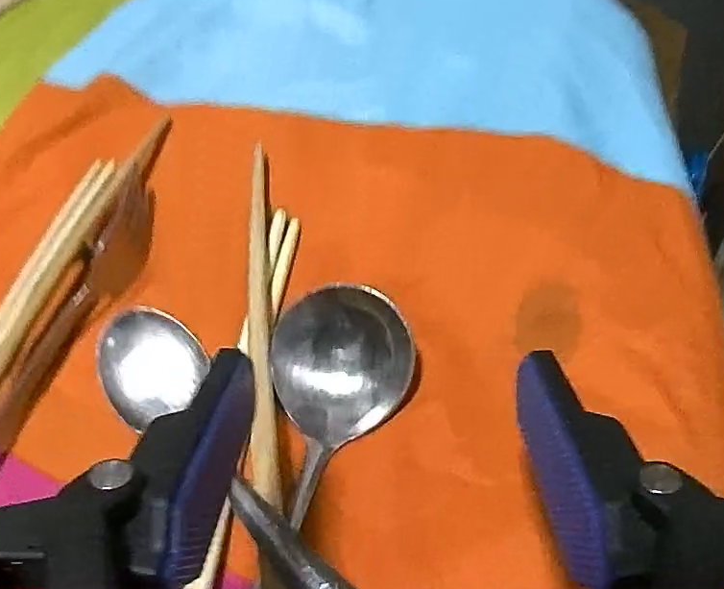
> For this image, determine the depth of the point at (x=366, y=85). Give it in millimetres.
Approx. 275 mm.
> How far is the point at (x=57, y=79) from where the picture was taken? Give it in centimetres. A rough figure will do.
Approx. 31 cm.
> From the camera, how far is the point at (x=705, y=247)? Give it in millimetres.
Approx. 199 mm.
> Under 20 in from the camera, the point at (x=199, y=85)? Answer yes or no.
Yes.
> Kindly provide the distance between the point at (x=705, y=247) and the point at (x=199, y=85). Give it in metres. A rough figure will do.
Approx. 0.26 m.
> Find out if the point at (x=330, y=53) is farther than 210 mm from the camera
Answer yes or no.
Yes.
